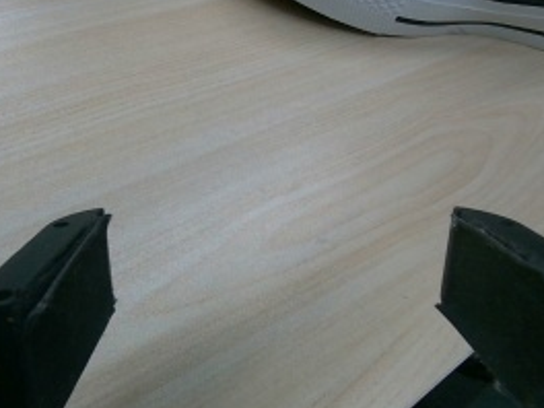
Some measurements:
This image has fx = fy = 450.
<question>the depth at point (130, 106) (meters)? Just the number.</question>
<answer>0.173</answer>
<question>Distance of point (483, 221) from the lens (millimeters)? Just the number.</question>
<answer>86</answer>
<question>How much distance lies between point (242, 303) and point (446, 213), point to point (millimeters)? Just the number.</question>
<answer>95</answer>
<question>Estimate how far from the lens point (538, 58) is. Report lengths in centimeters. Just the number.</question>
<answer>26.8</answer>
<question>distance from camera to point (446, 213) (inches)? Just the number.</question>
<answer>7.4</answer>
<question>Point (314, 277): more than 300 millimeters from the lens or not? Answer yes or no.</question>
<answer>No.</answer>
